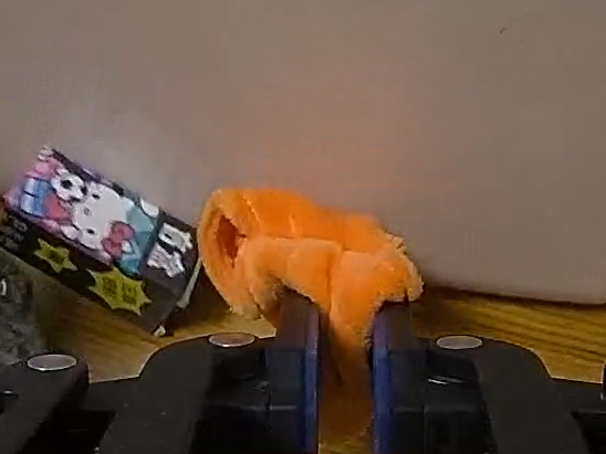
What length does the small cartoon-printed box near <84, 230> have? Measure in centimeters.
5.3 centimetres
Confirm or deny: the small cartoon-printed box near <84, 230> is wider than 1.5 centimetres.
yep
Let me know the depth of the small cartoon-printed box near <84, 230>. Measure in centimeters.
19.7 centimetres
